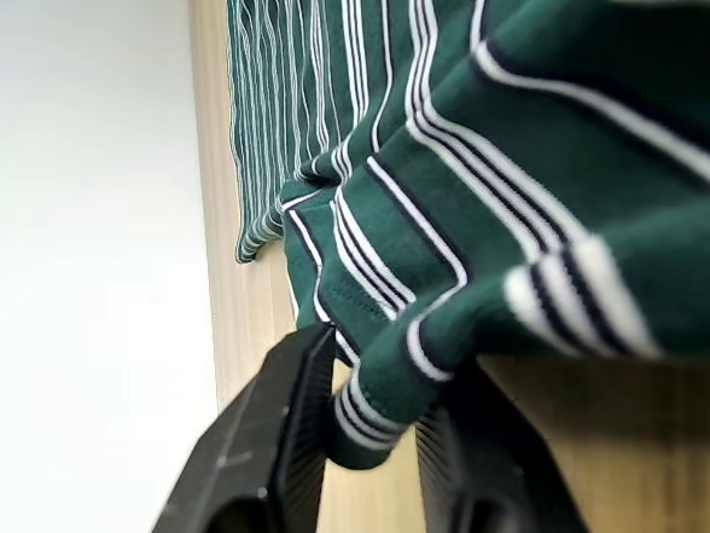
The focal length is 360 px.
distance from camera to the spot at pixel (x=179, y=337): 620 mm
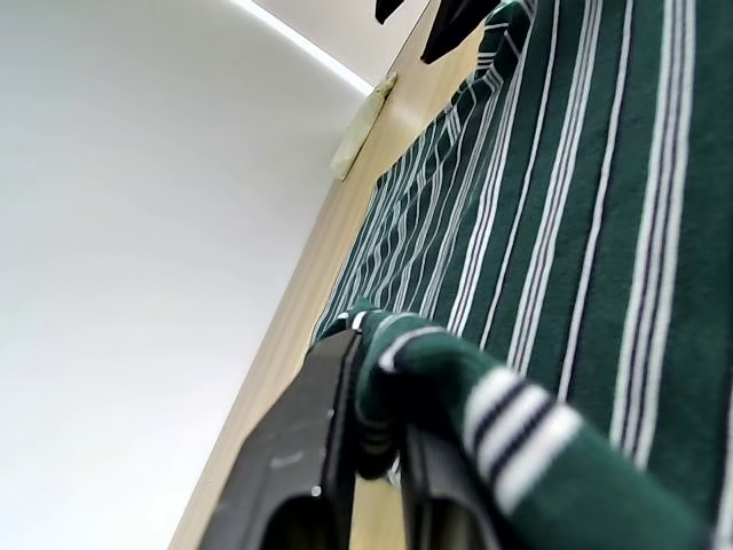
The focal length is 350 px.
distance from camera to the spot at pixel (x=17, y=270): 515 mm
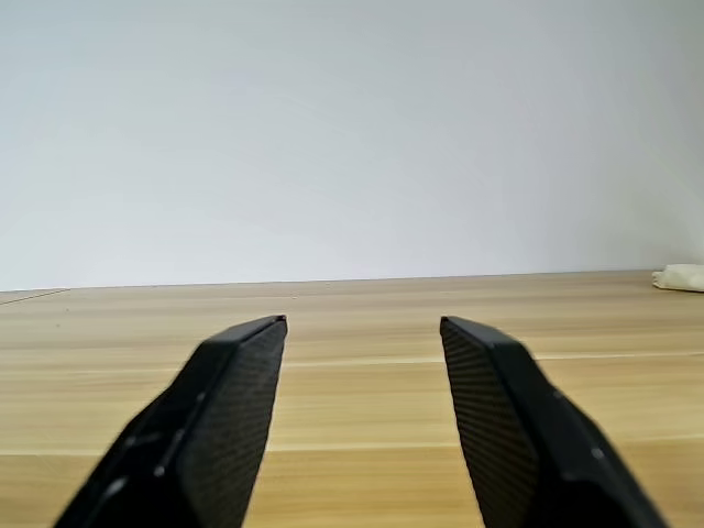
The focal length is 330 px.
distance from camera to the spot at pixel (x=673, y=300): 465 mm
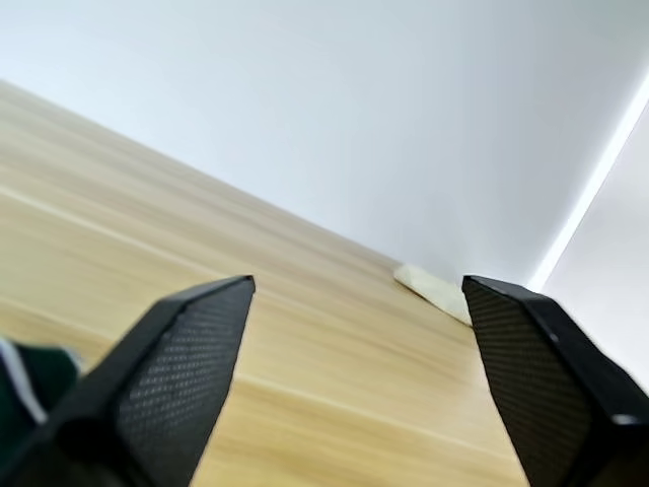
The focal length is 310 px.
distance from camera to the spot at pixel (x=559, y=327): 62 mm
